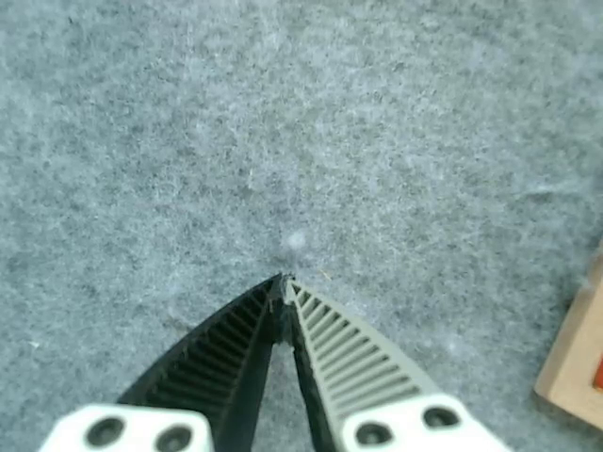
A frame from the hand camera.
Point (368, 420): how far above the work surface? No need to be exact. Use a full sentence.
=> Measured up from the work surface, point (368, 420) is at 2 inches.
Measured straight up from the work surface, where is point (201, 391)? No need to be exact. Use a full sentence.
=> Point (201, 391) is 2 inches above the work surface.
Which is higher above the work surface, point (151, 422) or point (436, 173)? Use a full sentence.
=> Of point (151, 422) and point (436, 173), point (151, 422) is higher.
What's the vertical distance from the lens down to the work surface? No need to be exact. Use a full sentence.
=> The lens's height over the work surface is 5 inches.
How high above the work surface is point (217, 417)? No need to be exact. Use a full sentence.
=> Relative to the work surface, the height of point (217, 417) is 2 inches.
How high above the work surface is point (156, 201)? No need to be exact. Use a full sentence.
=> Relative to the work surface, the height of point (156, 201) is 0 inches.
